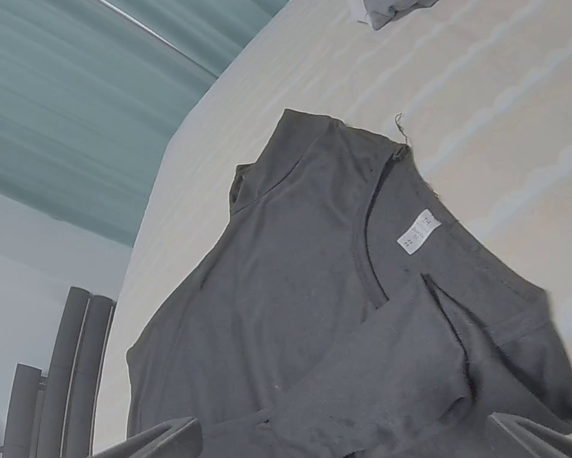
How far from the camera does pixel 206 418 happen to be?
0.31m

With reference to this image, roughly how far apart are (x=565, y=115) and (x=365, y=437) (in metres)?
0.25

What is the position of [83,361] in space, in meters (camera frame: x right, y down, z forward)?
(-1.402, 0.842, 1.841)

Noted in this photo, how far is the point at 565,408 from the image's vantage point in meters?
0.09

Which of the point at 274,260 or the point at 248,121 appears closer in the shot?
the point at 274,260

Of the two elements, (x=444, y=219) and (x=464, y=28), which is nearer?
(x=444, y=219)

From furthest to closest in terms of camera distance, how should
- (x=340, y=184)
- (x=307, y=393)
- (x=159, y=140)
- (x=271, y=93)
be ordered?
(x=159, y=140) → (x=271, y=93) → (x=340, y=184) → (x=307, y=393)

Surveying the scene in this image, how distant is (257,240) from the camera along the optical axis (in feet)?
1.22

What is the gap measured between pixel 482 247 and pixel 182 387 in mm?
386

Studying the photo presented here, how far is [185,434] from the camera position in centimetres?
8.1

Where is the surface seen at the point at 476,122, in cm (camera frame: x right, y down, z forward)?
(14.5, -8.7, 21.1)

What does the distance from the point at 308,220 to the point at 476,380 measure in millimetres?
215

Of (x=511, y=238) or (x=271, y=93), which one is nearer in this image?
(x=511, y=238)

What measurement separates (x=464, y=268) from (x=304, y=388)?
0.481 ft

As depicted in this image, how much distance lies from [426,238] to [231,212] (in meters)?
0.30

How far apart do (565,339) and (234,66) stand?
1.30m

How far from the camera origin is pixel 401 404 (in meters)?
0.16

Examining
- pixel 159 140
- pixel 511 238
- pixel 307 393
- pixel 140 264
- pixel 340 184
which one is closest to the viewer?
pixel 511 238

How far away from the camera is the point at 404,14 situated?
366mm

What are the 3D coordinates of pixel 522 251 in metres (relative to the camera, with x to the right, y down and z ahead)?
(0.134, 0.010, 0.147)

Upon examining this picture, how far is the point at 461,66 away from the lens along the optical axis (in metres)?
0.25

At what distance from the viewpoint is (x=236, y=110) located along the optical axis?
0.75 meters

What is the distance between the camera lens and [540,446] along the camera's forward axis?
0.158ft
